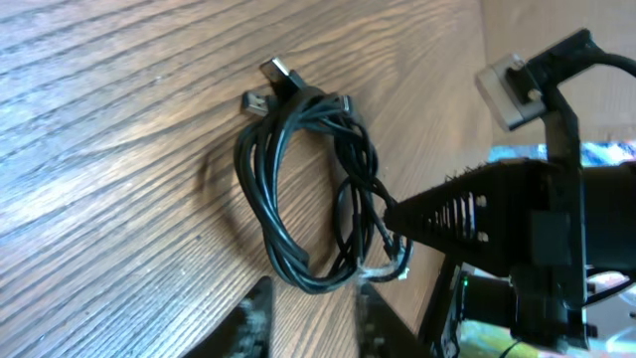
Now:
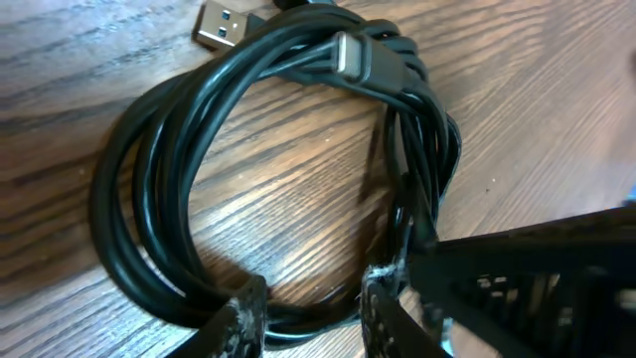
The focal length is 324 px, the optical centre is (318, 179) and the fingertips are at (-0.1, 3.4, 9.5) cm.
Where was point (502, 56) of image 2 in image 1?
[373, 81]
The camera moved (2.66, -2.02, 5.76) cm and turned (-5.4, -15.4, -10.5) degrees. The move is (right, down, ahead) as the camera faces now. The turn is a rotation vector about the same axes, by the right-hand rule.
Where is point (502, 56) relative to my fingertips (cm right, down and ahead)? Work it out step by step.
Same point in image 1: (373, 81)
Lens distortion: small
Without the rotation = (373, 81) rotated by (5.4, 15.4, 10.5) degrees = (496, 57)
Disparity in x = 496 − 502 = -6 px, too small to triangulate
Estimated depth ≈ 21.0 cm
Right of the camera = (x − centre x) × depth / focal length = (502 − 318) × 21.0 / 324 = 11.9 cm
Down from the camera = (y − centre y) × depth / focal length = (56 − 179) × 21.0 / 324 = -8.0 cm
Offset = (right, down, depth) − fingertips = (11.9, -8.0, 21.0) − (-0.1, 3.4, 9.5) = (12.0, -11.4, 11.5) cm
Would the fingertips close on that exact spot? no
